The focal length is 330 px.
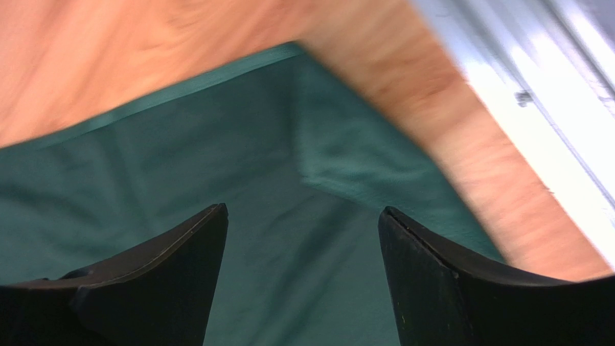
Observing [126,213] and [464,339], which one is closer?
[464,339]

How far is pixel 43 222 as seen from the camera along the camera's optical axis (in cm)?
27.0

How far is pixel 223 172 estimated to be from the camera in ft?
0.69

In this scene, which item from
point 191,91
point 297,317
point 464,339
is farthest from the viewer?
point 297,317

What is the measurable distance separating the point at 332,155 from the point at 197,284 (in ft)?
0.34

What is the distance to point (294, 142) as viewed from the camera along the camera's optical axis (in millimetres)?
189

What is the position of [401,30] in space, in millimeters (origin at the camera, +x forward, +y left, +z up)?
(163, -46, 70)

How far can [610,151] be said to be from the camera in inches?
6.33

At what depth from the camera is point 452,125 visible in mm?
167

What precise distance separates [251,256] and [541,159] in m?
0.17

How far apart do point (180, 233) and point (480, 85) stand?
151 millimetres

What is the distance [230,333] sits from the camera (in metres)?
0.24

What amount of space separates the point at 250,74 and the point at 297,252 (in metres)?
0.11

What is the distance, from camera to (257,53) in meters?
0.18

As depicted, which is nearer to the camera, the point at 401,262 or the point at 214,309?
the point at 401,262

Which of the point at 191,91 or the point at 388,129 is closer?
the point at 388,129

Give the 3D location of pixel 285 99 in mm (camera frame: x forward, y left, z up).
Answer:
(187, 13, 42)

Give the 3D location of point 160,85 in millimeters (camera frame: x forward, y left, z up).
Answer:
(206, 93, 56)

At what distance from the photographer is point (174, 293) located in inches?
3.58

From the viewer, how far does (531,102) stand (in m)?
0.16

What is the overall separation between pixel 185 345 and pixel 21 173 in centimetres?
26.1

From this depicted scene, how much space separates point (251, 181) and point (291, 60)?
0.248 ft

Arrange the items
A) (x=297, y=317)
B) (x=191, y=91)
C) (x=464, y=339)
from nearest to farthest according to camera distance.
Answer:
(x=464, y=339) < (x=191, y=91) < (x=297, y=317)
